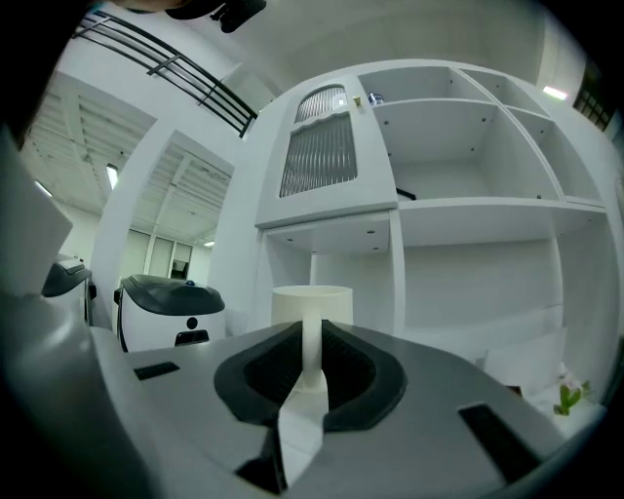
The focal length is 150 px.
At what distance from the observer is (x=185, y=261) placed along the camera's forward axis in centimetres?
464.5

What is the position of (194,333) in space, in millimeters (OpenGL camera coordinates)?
(-516, -368, -486)

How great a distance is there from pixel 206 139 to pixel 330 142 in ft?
5.411

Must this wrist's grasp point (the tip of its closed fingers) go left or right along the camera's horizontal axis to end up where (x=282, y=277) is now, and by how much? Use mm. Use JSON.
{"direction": "left", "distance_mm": 71}

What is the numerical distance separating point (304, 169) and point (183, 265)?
659.8 centimetres

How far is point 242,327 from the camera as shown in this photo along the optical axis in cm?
76.9

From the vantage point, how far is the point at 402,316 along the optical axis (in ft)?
0.559

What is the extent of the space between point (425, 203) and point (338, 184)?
0.148 meters

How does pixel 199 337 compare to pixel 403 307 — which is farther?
pixel 199 337

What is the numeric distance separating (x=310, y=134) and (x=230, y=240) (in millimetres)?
980

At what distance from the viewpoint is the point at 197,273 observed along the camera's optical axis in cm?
477.6

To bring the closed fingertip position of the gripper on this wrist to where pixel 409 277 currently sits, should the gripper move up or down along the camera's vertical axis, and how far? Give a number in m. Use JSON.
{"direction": "down", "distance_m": 0.033}

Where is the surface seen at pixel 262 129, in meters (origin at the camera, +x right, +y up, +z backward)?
(-0.570, 1.363, -1.349)

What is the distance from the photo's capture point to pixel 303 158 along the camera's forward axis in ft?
1.045

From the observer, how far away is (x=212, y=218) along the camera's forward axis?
3.073 metres

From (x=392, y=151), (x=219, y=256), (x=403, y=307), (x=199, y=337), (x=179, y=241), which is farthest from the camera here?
(x=179, y=241)

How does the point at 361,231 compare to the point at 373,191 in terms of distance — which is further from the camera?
the point at 361,231

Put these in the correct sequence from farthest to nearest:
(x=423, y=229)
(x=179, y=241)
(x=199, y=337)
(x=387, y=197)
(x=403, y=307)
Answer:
(x=179, y=241) > (x=199, y=337) > (x=423, y=229) > (x=387, y=197) > (x=403, y=307)

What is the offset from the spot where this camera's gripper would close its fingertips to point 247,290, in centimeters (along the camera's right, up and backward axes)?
(-38.1, -19.2, -70.3)

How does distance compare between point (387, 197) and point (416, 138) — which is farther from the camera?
point (416, 138)

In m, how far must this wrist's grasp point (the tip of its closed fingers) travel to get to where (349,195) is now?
0.205

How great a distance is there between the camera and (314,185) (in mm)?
279

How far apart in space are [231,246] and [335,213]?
1009 millimetres

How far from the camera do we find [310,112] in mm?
369

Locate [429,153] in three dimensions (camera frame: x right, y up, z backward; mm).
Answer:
(398, 329, -374)

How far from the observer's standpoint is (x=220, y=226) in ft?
4.003

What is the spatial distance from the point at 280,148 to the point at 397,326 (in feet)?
1.600
